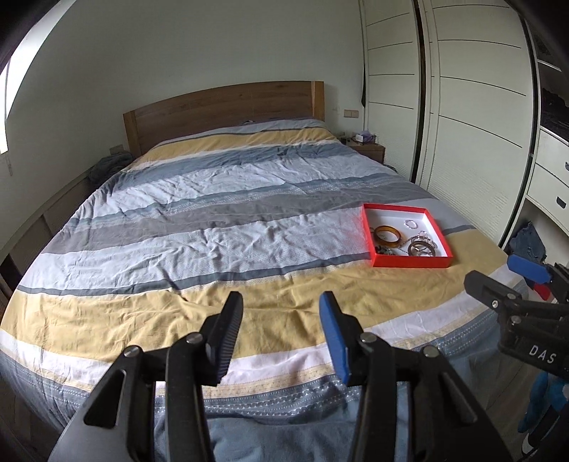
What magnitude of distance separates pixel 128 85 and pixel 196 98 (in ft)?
2.41

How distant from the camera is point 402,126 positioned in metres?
1.44

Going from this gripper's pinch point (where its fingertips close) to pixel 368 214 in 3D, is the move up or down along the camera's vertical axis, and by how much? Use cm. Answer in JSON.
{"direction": "up", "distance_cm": 10.4}

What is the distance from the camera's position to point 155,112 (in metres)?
1.45

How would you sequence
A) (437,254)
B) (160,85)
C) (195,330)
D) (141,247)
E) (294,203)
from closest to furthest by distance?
(195,330) → (437,254) → (141,247) → (294,203) → (160,85)

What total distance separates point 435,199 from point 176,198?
1.00 meters

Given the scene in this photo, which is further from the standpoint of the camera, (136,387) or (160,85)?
(160,85)

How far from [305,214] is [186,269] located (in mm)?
347

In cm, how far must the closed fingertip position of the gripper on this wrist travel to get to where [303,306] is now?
25.8

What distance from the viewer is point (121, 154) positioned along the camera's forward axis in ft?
4.97

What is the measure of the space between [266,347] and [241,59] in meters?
2.08

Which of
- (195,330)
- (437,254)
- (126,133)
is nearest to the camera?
(195,330)

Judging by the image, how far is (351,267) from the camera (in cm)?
43.4

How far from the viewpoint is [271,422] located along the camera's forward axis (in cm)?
20.6

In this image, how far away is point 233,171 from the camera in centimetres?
97.2

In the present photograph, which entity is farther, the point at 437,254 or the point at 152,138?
the point at 152,138

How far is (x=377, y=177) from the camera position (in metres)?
0.84

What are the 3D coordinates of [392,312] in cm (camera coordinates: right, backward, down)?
(19.5, -33.4, 12.9)

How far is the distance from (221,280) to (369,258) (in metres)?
0.32

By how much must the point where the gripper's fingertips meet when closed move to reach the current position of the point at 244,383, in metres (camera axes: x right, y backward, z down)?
(-0.050, -0.116, 0.161)

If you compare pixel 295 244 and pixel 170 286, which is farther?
pixel 295 244

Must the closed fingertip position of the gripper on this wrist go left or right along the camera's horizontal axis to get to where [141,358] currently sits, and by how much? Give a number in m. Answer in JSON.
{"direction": "left", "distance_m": 0.052}

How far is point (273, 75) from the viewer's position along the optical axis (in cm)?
154.7

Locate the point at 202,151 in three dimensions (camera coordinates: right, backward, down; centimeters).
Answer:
(-54.2, -134.0, -59.9)

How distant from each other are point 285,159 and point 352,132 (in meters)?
1.39

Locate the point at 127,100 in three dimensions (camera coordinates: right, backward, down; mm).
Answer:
(-1408, -1309, -1268)

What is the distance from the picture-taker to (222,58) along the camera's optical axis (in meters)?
1.36
